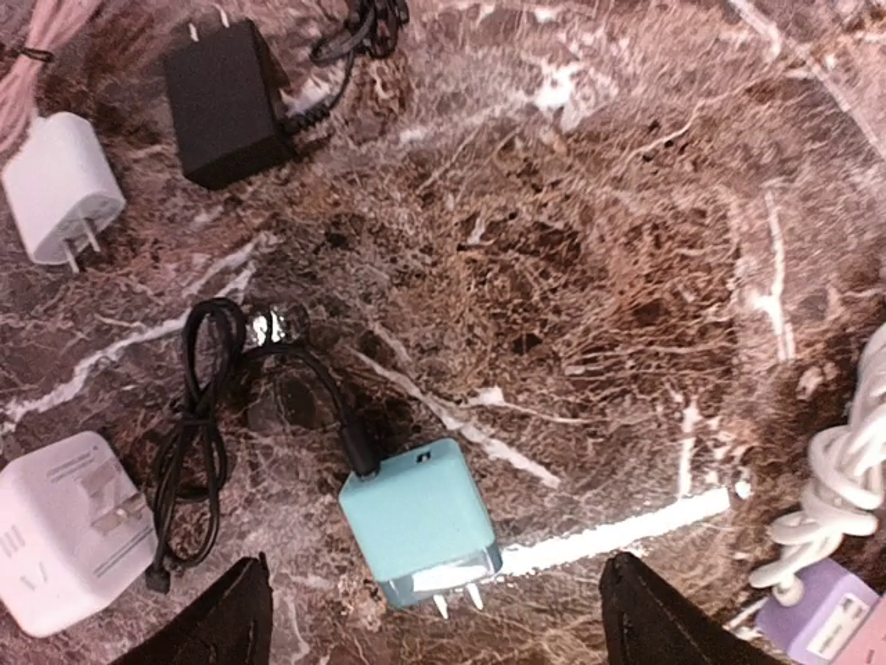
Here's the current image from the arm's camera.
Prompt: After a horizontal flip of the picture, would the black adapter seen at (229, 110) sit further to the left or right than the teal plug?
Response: right

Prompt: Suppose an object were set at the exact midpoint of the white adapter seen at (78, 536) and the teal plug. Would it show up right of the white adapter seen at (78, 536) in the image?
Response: yes

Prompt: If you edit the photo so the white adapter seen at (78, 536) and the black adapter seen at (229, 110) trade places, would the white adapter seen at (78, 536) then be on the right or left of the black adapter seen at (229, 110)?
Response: right

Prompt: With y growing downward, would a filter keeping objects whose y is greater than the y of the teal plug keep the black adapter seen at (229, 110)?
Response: no

